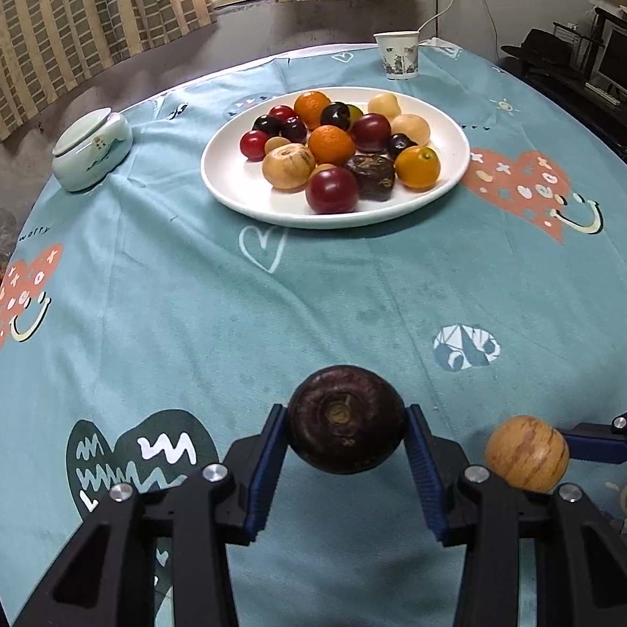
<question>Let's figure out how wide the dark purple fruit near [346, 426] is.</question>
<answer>4.1 cm, roughly.</answer>
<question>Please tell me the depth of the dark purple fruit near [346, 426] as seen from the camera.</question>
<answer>The camera is 10.4 cm from the dark purple fruit near [346, 426].</answer>
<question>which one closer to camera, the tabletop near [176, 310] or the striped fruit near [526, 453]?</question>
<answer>Should be the striped fruit.</answer>
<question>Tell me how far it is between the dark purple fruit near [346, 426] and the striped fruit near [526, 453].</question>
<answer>Roughly 7.8 cm.</answer>
